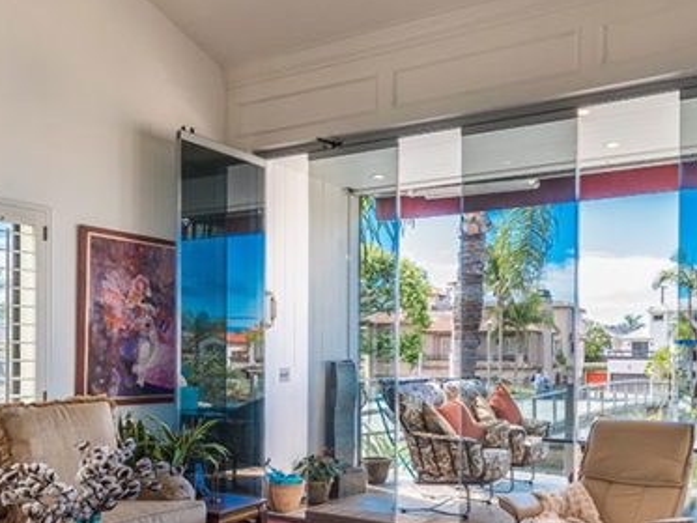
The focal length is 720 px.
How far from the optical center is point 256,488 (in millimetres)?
5390

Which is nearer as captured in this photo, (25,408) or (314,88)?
(25,408)

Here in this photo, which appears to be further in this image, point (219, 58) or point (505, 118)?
point (219, 58)

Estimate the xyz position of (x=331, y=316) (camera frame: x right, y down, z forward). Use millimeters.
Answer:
(-118, 496, 6424)

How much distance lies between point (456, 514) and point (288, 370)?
6.02 feet

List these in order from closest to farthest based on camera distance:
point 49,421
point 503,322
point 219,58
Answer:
point 49,421 → point 503,322 → point 219,58

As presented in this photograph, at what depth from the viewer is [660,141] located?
5147 millimetres

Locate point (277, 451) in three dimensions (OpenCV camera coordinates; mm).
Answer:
(-549, 1548, 5900)

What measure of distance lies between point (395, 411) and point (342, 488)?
2.86 ft

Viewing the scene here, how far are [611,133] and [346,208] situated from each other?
2459 millimetres

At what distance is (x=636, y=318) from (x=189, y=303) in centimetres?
321

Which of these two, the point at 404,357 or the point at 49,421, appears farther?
the point at 404,357

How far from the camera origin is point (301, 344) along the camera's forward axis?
6222 mm

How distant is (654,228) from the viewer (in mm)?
5255

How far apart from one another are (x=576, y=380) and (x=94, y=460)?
316cm

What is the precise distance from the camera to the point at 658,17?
3.88 meters

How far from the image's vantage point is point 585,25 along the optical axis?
13.7 feet

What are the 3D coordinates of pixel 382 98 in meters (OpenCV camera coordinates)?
(0.26, -1.12, 5.09)

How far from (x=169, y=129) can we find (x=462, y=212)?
2.18 metres

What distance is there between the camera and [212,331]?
536 cm

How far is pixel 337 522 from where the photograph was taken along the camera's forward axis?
16.9 feet

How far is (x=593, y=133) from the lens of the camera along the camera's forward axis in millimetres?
5136

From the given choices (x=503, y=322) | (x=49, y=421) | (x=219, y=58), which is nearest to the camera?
(x=49, y=421)
